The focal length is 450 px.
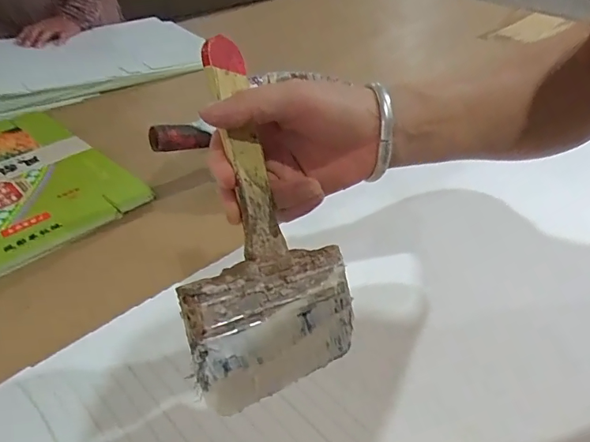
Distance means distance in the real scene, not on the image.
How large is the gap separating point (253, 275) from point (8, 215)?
0.466 meters

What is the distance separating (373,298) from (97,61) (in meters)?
1.184

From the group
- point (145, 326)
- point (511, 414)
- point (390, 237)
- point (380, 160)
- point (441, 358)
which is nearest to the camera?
point (380, 160)

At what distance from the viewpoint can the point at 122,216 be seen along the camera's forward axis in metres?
0.586

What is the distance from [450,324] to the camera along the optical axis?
0.400 meters

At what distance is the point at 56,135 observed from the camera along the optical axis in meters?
0.829

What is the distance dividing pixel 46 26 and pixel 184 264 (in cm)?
93.1

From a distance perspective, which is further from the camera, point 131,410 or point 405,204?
point 405,204

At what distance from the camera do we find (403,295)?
1.408 feet

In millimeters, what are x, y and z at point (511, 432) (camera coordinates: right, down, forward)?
(157, 154, 319)

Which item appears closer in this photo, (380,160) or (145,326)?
(380,160)

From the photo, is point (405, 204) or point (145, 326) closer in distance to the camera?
point (145, 326)

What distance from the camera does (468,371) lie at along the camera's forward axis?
362mm

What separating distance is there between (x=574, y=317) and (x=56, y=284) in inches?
20.60

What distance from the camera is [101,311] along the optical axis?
521mm

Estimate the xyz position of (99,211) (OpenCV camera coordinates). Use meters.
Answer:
(-0.244, -0.012, 0.584)

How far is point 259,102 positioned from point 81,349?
0.278 metres

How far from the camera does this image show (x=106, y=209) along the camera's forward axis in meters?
0.585

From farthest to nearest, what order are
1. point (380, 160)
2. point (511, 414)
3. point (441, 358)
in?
point (441, 358)
point (511, 414)
point (380, 160)

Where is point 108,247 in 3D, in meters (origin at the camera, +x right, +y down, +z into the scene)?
(-0.199, 0.028, 0.499)

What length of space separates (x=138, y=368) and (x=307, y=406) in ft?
0.472

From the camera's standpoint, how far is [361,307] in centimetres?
41.0

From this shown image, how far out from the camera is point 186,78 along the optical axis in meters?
0.962
